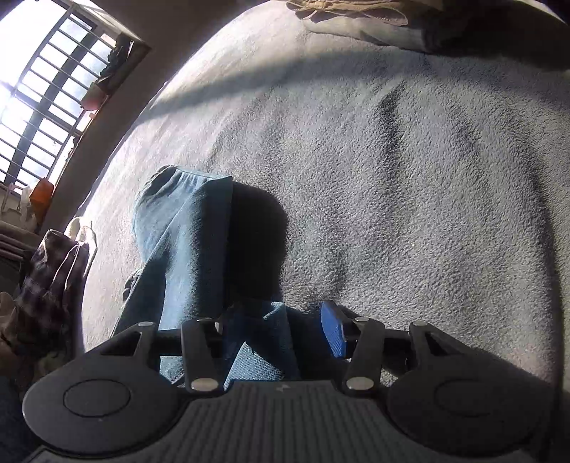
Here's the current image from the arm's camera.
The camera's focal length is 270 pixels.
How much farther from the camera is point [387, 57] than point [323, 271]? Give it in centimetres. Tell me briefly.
I'd say 3.1 cm.

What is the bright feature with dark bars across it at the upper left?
A window

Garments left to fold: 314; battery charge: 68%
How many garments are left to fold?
There are 314 garments left to fold.

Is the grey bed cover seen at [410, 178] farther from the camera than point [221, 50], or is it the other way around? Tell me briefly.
My answer is point [221, 50].

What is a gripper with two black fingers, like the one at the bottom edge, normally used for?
Grasping and picking up objects

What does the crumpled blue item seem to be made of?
It seems to be made of soft woven fabric.

